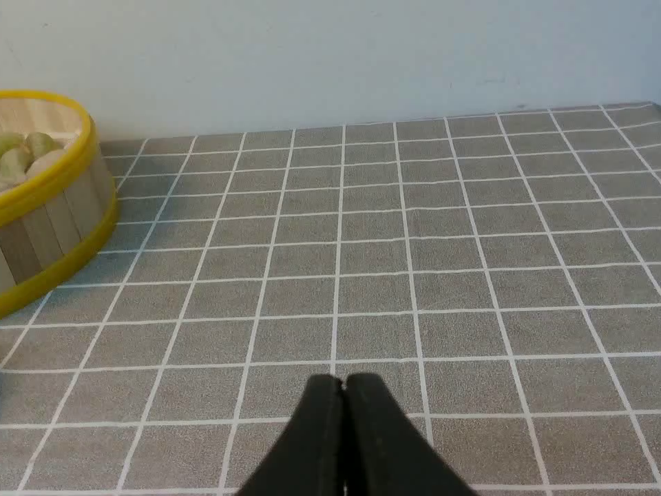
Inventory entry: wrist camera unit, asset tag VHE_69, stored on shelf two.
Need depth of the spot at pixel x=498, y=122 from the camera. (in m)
0.594 meters.
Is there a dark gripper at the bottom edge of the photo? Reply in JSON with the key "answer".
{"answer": "yes"}
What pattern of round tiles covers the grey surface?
The tiles aren't round; the pale lines form a grid of four-sided tiles.
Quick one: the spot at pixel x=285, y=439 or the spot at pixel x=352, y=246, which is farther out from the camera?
The spot at pixel x=352, y=246.
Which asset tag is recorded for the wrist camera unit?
The wrist camera unit's asset tag is VHE_69.
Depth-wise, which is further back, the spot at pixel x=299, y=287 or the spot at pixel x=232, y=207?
The spot at pixel x=232, y=207.
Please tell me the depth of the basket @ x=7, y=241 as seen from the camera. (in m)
0.393 meters.
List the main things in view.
Round container with contents, tiled surface, pale wall, black gripper
